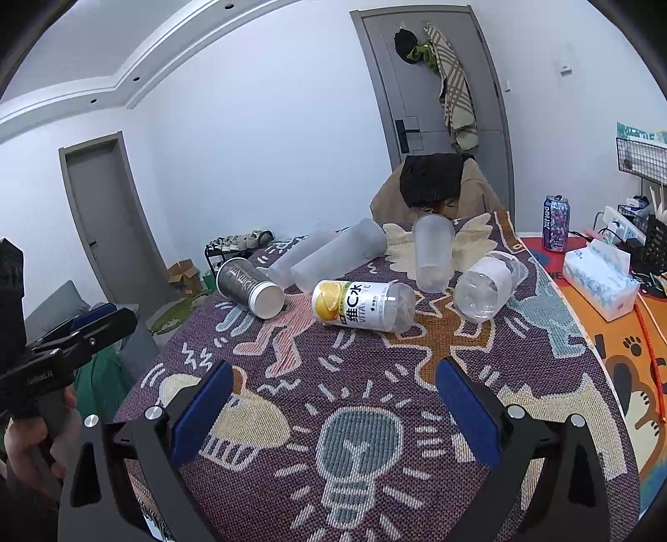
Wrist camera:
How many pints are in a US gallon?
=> There are eight pints in a US gallon.
Tell me by how much the spot at pixel (133, 205) is farther from the camera than the spot at pixel (537, 352). Round it.
=> 70 in
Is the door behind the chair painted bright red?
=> No, that door is grey.
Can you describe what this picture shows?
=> A wide-angle view of a white-walled room shows gripper jaws in front of a table covered with a patterned cloth, with several cups and bottles lying on it.
Estimate the camera's range to the woven patterned cloth at pixel (375, 417). Round it.
=> 9 in
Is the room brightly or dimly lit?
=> Brightly lit.
